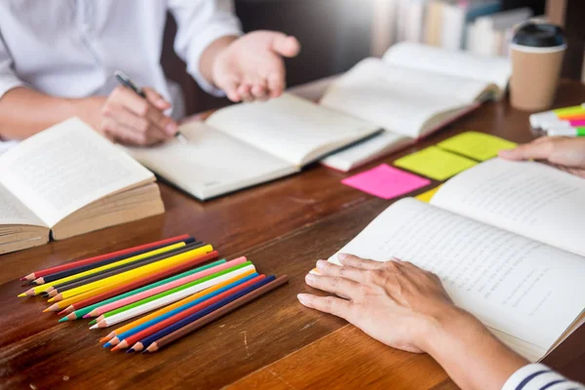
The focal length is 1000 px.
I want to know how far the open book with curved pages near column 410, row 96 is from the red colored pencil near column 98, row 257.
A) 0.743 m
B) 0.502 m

B

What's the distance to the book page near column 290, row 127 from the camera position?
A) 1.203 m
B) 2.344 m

A

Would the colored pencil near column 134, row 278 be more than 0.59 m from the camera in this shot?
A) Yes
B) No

A

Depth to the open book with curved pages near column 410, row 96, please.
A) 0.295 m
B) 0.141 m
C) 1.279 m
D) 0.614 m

C

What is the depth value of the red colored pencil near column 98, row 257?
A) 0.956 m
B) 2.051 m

A

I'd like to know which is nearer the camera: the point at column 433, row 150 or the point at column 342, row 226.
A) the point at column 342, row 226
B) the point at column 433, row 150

A

